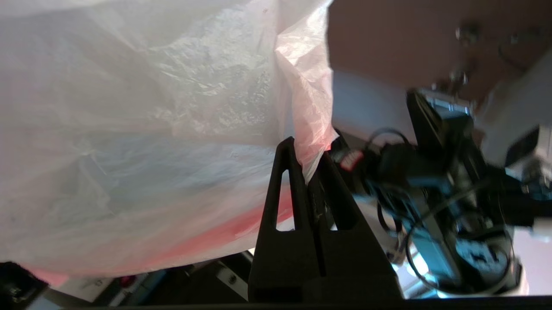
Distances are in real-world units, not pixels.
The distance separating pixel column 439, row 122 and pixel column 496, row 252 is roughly 0.182 metres.
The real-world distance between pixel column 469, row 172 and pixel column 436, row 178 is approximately 0.038 metres.
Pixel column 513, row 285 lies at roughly 0.353 metres from the camera.
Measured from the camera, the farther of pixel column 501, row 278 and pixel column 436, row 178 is pixel column 501, row 278.
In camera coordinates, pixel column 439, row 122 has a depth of 0.309 metres.
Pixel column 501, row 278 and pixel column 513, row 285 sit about 0.017 metres from each other.
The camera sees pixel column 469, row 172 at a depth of 0.308 metres.
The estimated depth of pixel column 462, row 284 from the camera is 0.375 metres.
